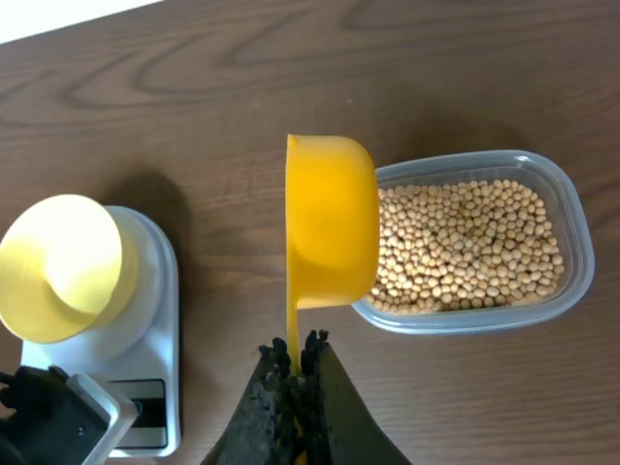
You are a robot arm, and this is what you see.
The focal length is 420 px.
- I want to know how far point (66, 113) is from the camera.
- 18.2 in.
- Verify: point (4, 317) has smaller depth from the camera than point (178, 204).
- Yes.
- Which one is more distant from the lens: point (428, 76) or point (165, 412)?
- Point (428, 76).
- How far away from the viewer does point (557, 388) sit?
- 12.5 in.
- How far is point (62, 415) from me, looking through this camera?
- 8.8 in.
- How much distance lies between point (4, 317) and point (178, 204), point to point?
- 6.8 in.
